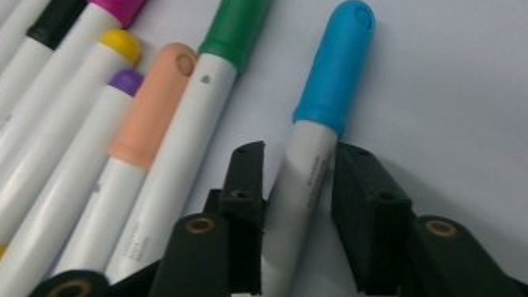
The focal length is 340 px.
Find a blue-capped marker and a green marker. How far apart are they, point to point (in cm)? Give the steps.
Blue-capped marker: at (324, 105), depth ≈ 11.0 cm
Green marker: at (225, 49), depth ≈ 12.1 cm
Offset in the image plane ≈ 3.9 cm
Depth offset = 12.1 − 11.0 = 1.1 cm
Distance = √(offset in the image plane² + depth offset²) = √(3.9² + 1.1²) = 4.1 cm
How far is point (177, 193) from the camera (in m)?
0.113
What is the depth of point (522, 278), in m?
0.097
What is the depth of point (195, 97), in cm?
11.7
